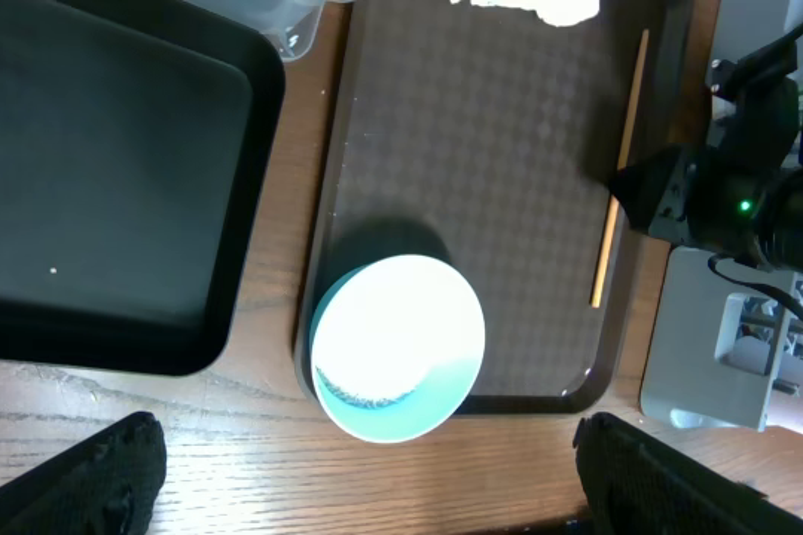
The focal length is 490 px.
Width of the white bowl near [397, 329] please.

0.115 m

